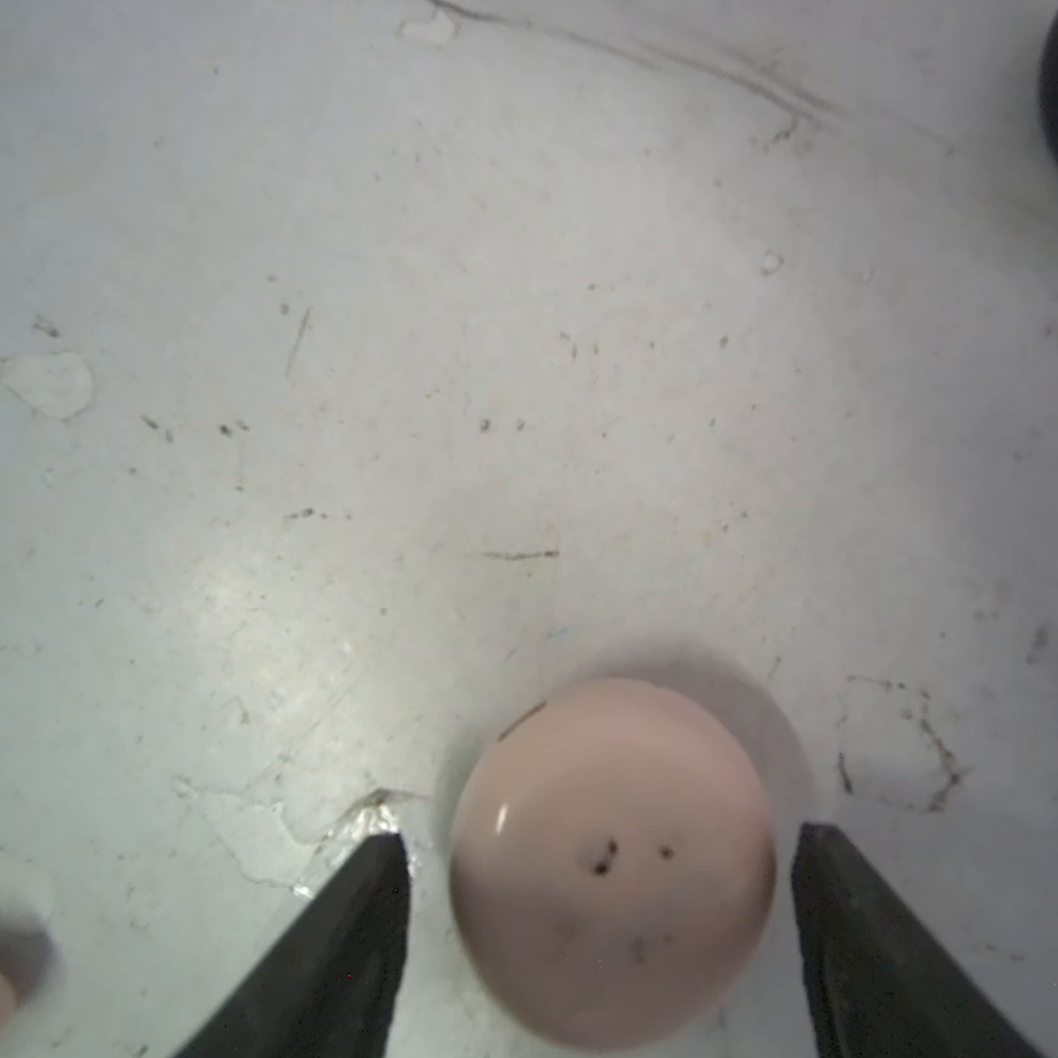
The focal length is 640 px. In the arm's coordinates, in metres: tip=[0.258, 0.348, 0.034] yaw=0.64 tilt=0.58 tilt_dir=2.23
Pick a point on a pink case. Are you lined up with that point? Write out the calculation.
Pink case: at (611, 905)
Going straight down, the gripper lands at: (597, 867)
Gap right in the image ≈ 0.002 m
Gap up in the image ≈ -0.002 m
Image right, in the arm's axes = (cos(yaw), sin(yaw)) = (cos(0.64), sin(0.64)) = (0.802, 0.597)
Image up, in the arm's axes = (-sin(yaw), cos(yaw)) = (-0.597, 0.802)
Move = gap right · image right + gap up · image up = 0.002 · (0.802, 0.597) + (-0.002) · (-0.597, 0.802) = (0.003, 0.000) m
Goal = tip + move = (0.258, 0.348) + (0.003, 0.000) = (0.261, 0.348) m
Length of the move = √(0.003² + 0.000²) = 0.003 m
Lined up (within 0.02 m)? 0.003 < 0.02, so yes
